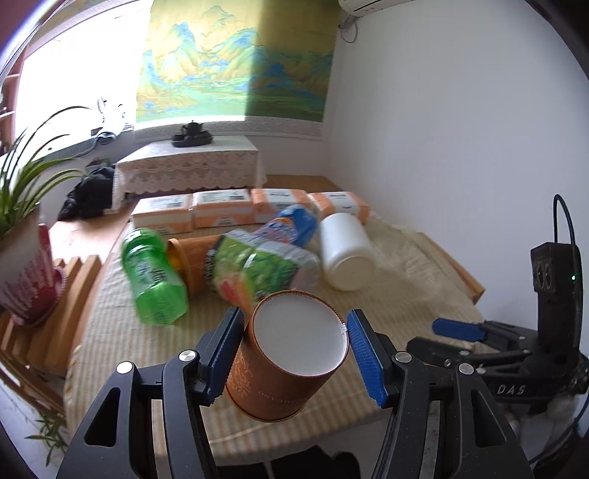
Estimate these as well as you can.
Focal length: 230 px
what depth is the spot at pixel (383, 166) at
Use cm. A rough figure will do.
122 cm

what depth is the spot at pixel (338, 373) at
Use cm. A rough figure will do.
20 cm

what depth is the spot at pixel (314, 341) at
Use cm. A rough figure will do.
11 cm

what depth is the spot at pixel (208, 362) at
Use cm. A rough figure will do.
7 cm

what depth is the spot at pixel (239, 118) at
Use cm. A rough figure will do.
143 cm

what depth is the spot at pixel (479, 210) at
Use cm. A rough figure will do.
69 cm

